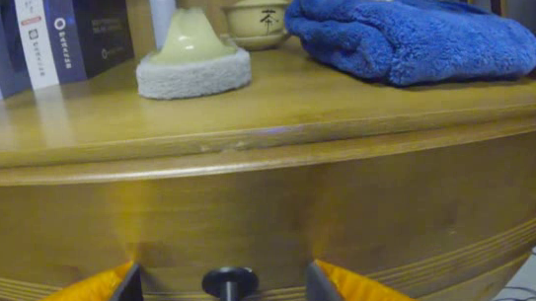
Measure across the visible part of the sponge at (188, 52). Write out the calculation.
Actual size ≈ 5.9 cm
Edge pixels: (146, 56), (241, 49)
Size in pixels = √((241 - 146)² + (56 - 49)²) = 95 px
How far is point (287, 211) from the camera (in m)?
0.13
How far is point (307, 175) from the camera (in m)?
0.12
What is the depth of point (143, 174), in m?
0.12
